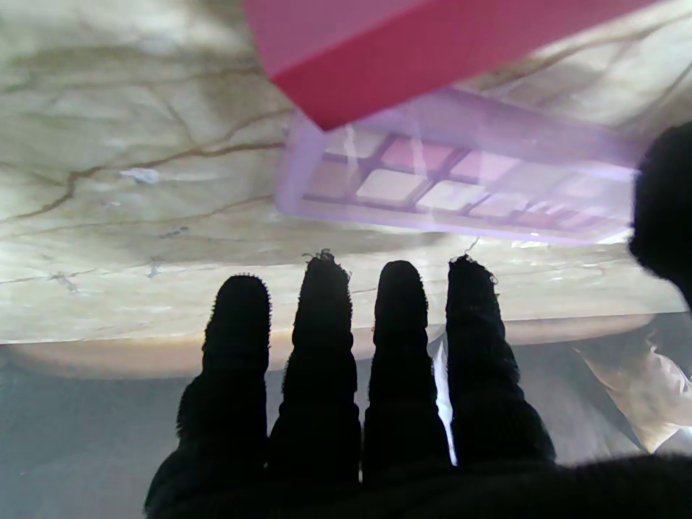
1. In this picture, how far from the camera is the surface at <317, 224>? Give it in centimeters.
14.6 centimeters
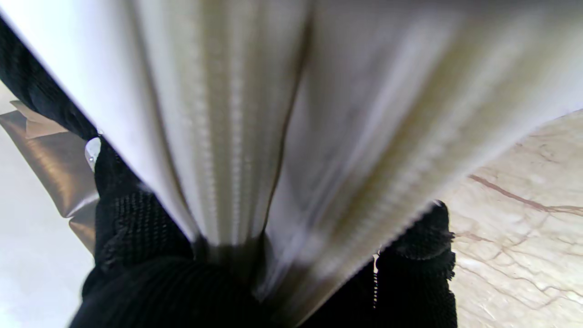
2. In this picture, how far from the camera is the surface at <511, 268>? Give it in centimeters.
14.6 centimeters
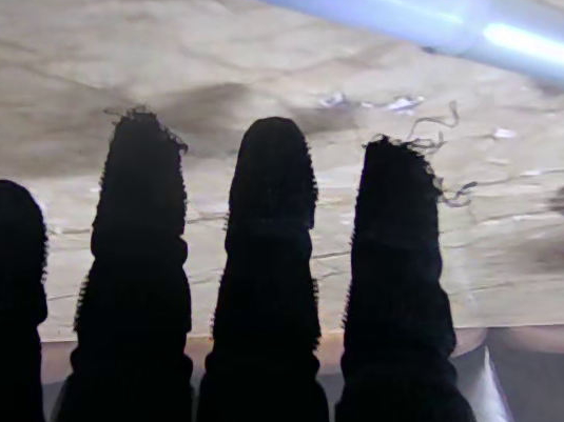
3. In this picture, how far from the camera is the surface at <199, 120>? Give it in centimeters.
15.2 centimeters
